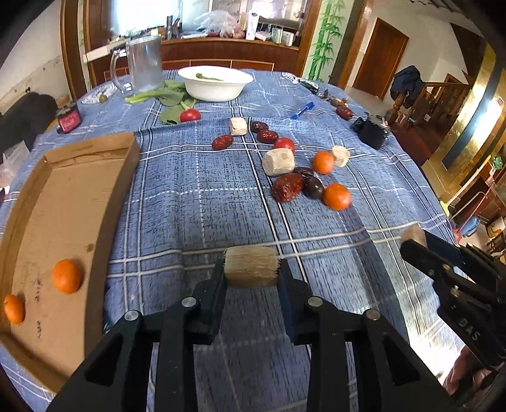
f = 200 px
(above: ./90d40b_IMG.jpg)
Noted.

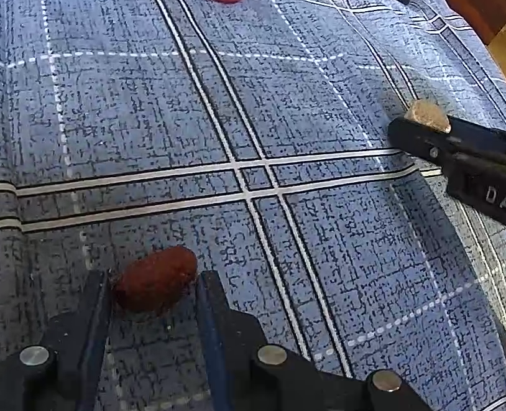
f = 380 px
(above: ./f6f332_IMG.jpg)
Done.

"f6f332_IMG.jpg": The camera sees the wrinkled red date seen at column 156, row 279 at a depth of four inches.
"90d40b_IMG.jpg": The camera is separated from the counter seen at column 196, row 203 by eight inches.
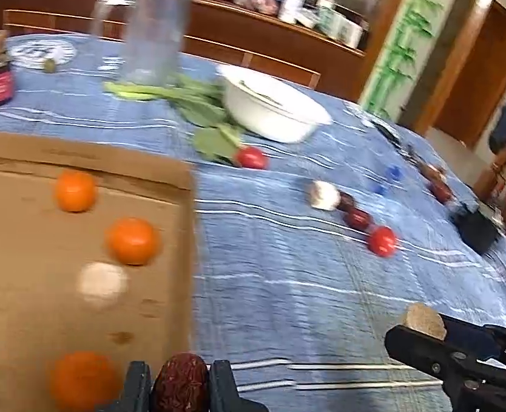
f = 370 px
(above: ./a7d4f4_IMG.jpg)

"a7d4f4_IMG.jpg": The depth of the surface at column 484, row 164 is one hundred seventy-two inches.
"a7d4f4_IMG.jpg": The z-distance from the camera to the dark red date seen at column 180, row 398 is four inches.
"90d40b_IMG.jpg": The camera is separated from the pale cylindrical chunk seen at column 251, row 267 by four inches.
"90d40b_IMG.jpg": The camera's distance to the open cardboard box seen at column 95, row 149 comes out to eight inches.
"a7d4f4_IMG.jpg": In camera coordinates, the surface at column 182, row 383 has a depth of four inches.
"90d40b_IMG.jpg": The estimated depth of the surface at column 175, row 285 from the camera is six inches.
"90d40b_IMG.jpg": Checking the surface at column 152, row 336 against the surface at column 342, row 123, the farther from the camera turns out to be the surface at column 342, row 123.
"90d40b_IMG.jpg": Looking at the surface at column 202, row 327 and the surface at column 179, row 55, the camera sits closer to the surface at column 202, row 327.
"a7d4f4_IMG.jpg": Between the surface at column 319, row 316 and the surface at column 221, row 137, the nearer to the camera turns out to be the surface at column 319, row 316.
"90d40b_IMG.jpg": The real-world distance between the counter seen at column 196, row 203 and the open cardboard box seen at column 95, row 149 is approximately seven inches.
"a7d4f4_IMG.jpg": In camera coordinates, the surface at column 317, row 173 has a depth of seventeen inches.
